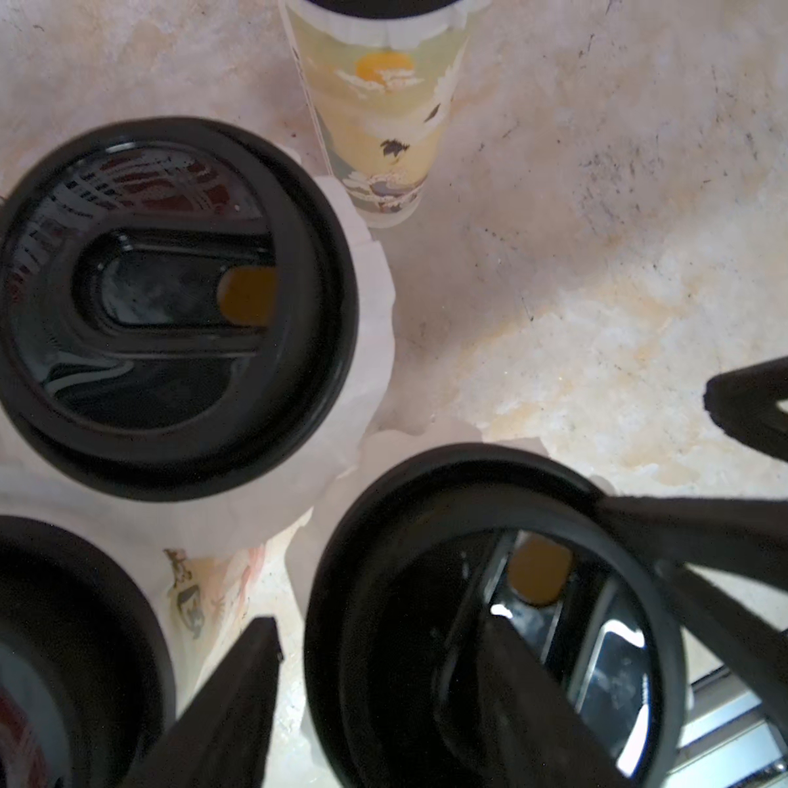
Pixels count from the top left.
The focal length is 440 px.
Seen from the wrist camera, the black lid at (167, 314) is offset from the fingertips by 4.5 centimeters to the left.
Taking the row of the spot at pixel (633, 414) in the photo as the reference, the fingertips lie below it.
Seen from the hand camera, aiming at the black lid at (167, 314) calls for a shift up.
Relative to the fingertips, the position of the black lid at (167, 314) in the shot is higher.
